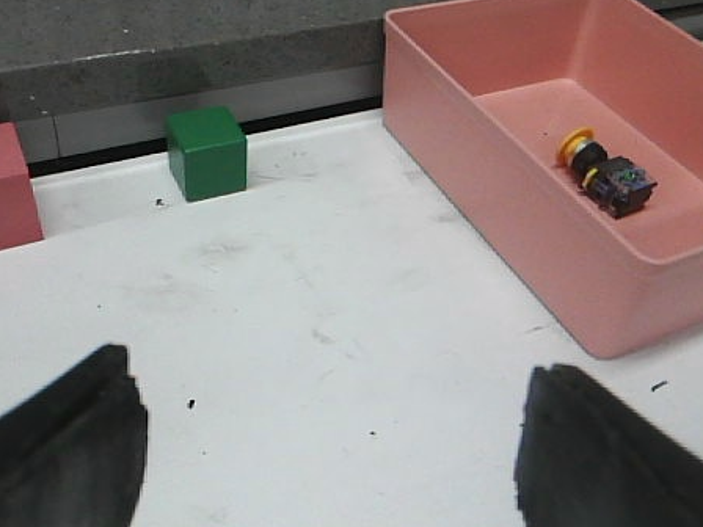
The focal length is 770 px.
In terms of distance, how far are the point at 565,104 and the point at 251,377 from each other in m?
0.427

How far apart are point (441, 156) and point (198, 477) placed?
0.304 meters

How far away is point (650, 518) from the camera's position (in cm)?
8.1

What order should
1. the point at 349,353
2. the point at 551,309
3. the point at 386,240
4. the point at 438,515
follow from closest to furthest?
1. the point at 438,515
2. the point at 349,353
3. the point at 551,309
4. the point at 386,240

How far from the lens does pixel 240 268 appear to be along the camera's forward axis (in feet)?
1.756

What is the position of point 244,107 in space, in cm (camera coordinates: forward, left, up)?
(63.1, 8.9, 12.9)

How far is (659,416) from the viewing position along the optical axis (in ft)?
1.571

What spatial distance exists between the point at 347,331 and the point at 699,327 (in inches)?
9.60

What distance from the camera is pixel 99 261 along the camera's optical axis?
0.529 m

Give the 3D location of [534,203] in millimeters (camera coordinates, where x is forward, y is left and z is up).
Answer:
(503, -120, 40)

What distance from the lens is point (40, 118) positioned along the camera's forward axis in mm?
555

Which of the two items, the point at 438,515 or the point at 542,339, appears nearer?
the point at 438,515

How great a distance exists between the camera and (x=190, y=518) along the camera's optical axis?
40.5 cm

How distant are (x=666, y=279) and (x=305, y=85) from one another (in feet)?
1.098

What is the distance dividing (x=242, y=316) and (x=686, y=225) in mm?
360

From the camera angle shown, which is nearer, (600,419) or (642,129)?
(600,419)

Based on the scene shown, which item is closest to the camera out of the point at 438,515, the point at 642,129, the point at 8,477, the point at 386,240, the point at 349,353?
the point at 8,477

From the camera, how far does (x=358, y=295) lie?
0.528 meters

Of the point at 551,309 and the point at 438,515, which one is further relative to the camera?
the point at 551,309

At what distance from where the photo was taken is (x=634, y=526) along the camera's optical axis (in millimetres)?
84

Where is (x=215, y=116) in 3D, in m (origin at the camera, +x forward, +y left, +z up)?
(0.576, 0.102, 0.111)

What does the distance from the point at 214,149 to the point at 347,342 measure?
17.4cm

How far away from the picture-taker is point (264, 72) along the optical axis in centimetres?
60.8
